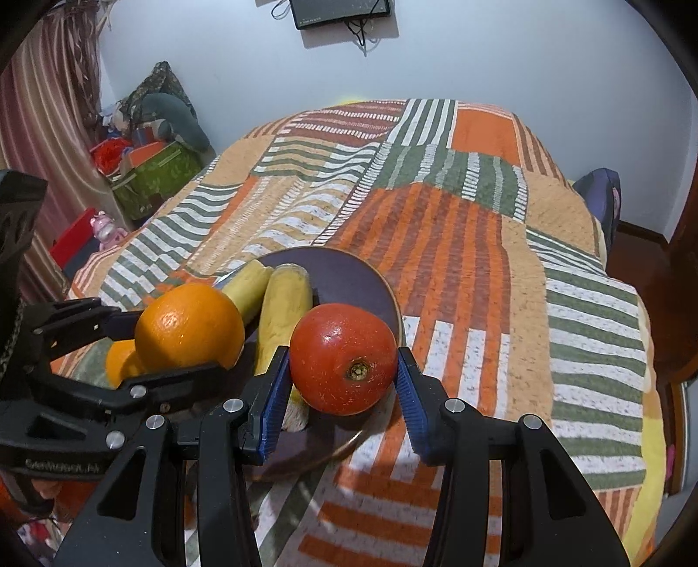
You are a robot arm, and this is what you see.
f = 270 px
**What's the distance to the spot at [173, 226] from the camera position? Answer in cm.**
roughly 36.2 cm

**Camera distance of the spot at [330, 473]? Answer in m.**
roughly 0.126 m

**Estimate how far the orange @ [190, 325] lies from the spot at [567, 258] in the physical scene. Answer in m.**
roughly 0.337 m

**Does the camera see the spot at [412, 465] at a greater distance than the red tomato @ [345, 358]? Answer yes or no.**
yes

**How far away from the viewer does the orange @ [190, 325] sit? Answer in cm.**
roughly 11.5 cm

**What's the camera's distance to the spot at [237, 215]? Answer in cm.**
roughly 33.4 cm

